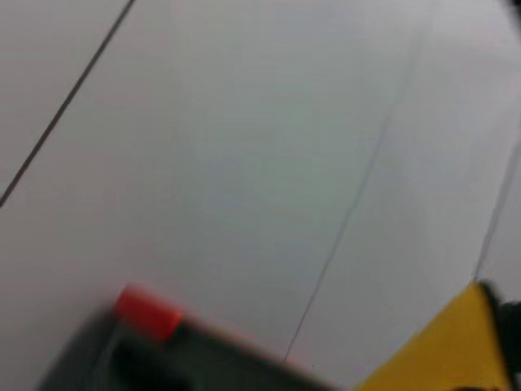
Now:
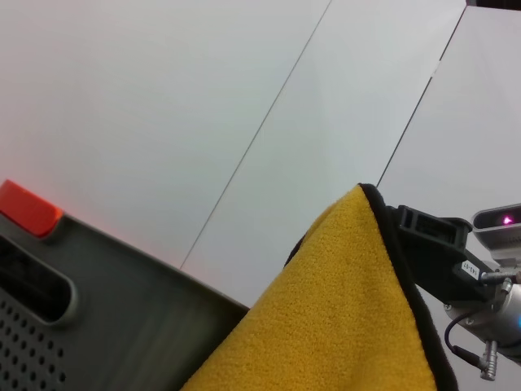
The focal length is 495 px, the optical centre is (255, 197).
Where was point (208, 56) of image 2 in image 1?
[285, 164]
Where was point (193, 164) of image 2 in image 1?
[281, 266]
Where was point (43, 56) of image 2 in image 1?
[142, 189]
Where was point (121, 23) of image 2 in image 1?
[205, 149]
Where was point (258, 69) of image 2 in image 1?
[333, 168]
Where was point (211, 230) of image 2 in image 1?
[306, 332]
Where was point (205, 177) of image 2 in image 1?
[294, 278]
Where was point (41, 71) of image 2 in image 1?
[141, 202]
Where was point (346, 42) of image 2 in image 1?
[417, 128]
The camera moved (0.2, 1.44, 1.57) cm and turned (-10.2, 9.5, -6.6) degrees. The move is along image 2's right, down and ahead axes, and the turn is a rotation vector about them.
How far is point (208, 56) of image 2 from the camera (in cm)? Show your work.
Match in image 1: (285, 164)
Lens distortion: small
Without the rotation = (285, 164) rotated by (10.2, -9.5, 6.6) degrees = (211, 72)
Shift in y = 72 - 56 = 16 px
Pixels from centre = 72 - 197 = -125 px
Depth = (focal length × move down - pixels from centre × move ahead) / shift = (495 × 1.44 - (-125) × 1.57) / 16 = (712.8 - (-196.25)) / 16 = 909.05 / 16 = 56.8 cm
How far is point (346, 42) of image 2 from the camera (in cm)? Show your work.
Match in image 1: (417, 128)
Lens distortion: small
Without the rotation = (417, 128) rotated by (10.2, -9.5, 6.6) degrees = (346, 54)
Shift in y = 54 - 42 = 12 px
Pixels from centre = 54 - 197 = -143 px
Depth = (focal length × move down - pixels from centre × move ahead) / shift = (495 × 1.44 - (-143) × 1.57) / 12 = (712.8 - (-224.51)) / 12 = 937.31 / 12 = 78.1 cm
